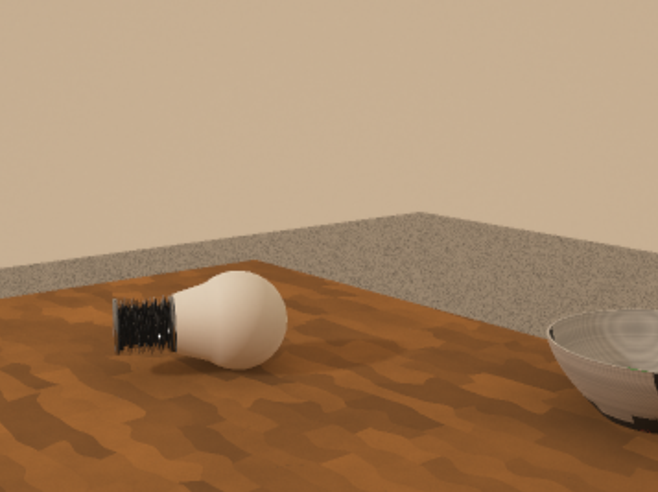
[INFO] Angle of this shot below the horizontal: 11°
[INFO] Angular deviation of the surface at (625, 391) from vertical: 32°
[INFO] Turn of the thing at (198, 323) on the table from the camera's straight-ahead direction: 77°
